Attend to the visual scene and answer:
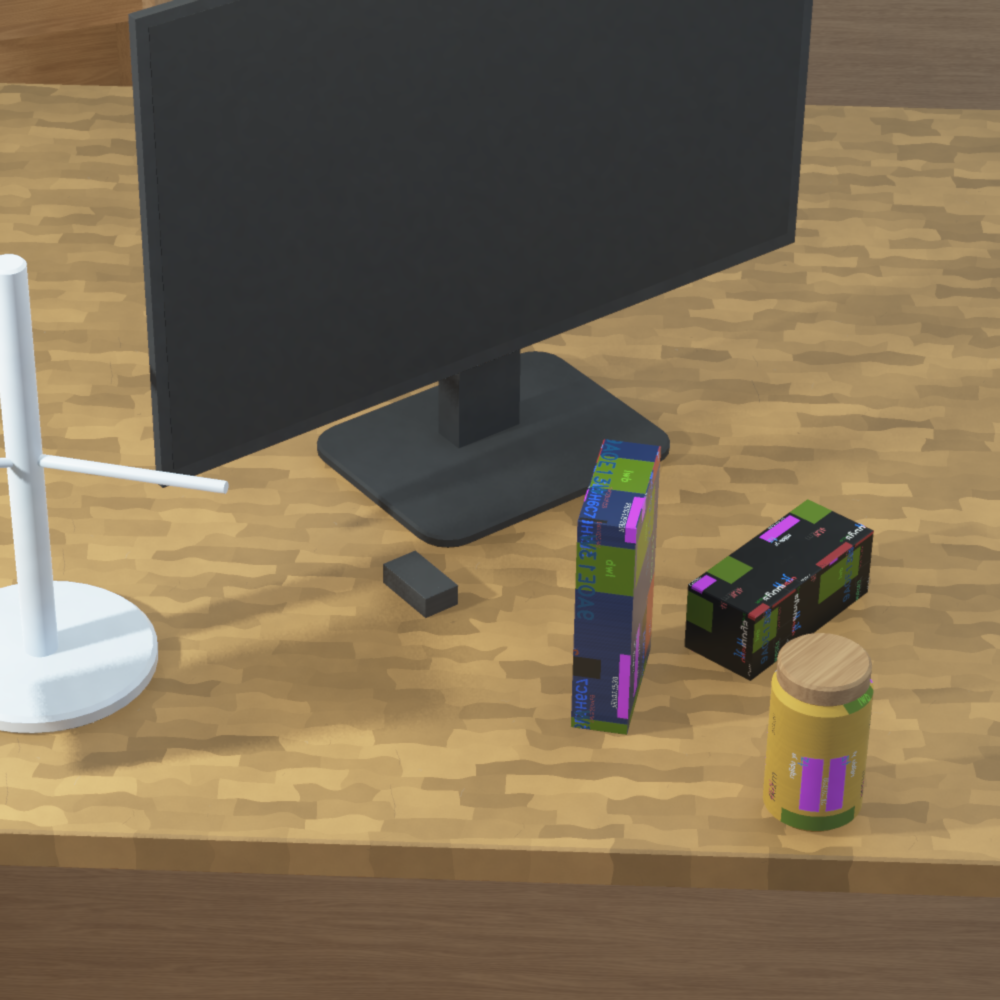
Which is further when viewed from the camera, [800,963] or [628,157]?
[800,963]

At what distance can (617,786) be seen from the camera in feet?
6.558

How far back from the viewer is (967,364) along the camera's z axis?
2.414 metres

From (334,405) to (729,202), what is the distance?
356 millimetres

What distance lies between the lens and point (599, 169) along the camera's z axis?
2.231m

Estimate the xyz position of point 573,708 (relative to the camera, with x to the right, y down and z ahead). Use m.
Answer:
(0.047, 0.134, 2.037)

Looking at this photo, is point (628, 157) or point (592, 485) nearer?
point (592, 485)

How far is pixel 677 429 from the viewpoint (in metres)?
2.335

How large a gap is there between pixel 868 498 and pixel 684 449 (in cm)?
14.2

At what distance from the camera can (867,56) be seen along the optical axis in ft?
14.417

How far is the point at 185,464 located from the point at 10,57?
212.2 centimetres

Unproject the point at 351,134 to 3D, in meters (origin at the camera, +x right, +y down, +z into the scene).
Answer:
(-0.097, -0.240, 2.072)

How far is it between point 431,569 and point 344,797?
22.7 centimetres

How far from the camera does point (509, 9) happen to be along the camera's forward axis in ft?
6.908

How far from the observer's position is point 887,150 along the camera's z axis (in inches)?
106.01

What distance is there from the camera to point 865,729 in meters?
1.929

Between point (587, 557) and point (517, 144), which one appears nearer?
point (587, 557)

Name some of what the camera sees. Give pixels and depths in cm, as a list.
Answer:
- box [778, 588]: 208.4 cm
- block [420, 584]: 214.5 cm
